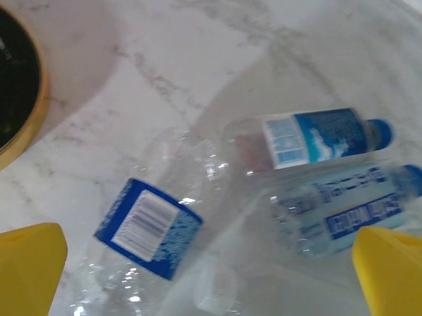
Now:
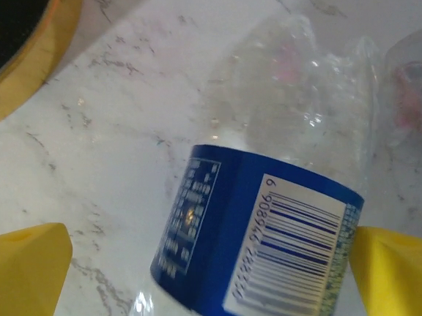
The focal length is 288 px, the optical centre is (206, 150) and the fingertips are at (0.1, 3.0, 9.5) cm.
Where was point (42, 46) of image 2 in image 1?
[27, 131]
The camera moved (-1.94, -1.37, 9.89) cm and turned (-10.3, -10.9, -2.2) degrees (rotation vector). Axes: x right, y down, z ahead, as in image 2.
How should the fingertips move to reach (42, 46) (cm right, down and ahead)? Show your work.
In image 1: (27, 131)
Lens distortion: small
With the camera's turn undone = (27, 131) rotated by (10.3, 10.9, 2.2) degrees = (94, 76)
Disparity in x = 94 - 42 = 52 px
Pixels from centre = 94 - 206 = -112 px
Depth = (focal length * move right - pixels from centre * move ahead) / disparity = (288 * (-1.94) - (-112) * 9.89) / 52 = (-558.72 - (-1107.68)) / 52 = 548.96 / 52 = 10.6 cm
Right of the camera = (x - centre x) * depth / focal length = (42 - 206) * 10.6 / 288 = -6.0 cm
Down from the camera = (y - centre y) * depth / focal length = (46 - 150) * 10.6 / 288 = -3.8 cm
Offset = (right, down, depth) - fingertips = (-6.0, -3.8, 10.6) - (0.1, 3.0, 9.5) = (-6.1, -6.8, 1.1) cm
Between the fingers? no
